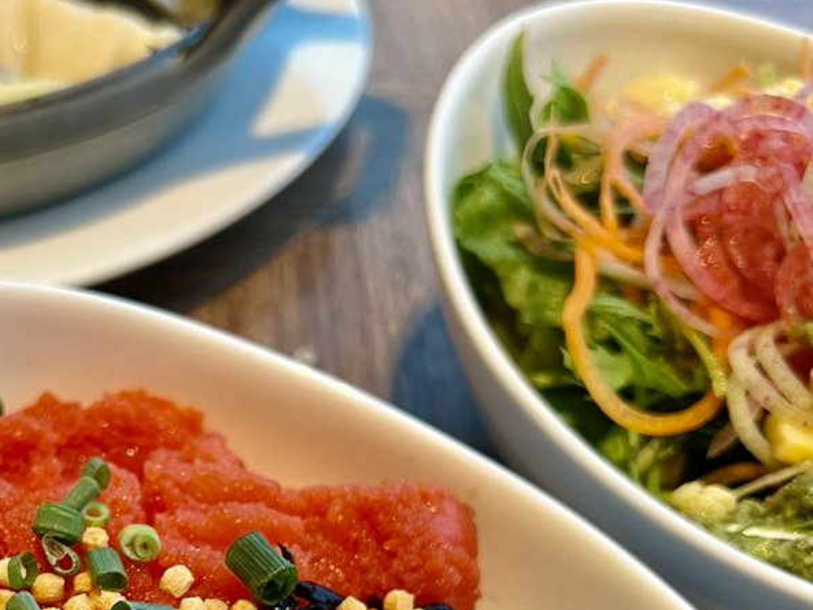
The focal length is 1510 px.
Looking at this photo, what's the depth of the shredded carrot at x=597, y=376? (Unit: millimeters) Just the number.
267
